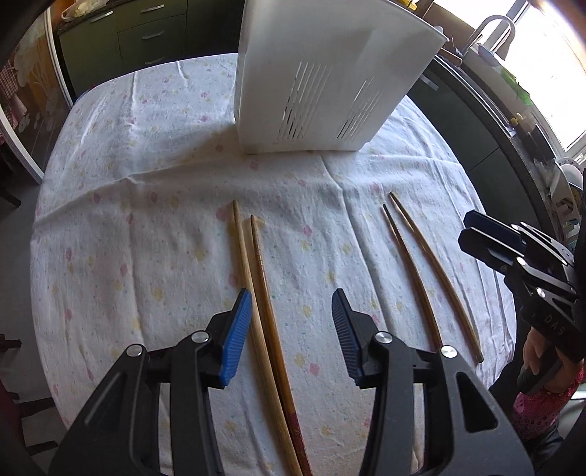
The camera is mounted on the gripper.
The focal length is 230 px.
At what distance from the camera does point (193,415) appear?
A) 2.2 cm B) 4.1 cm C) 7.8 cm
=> B
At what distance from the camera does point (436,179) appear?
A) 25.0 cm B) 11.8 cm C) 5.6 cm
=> A
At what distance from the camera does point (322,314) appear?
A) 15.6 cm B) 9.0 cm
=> A
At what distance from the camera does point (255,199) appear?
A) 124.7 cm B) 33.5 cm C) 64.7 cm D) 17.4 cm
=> D
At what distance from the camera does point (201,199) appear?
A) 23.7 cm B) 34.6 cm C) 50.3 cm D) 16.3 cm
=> D
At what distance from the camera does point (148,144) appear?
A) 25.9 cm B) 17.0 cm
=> B
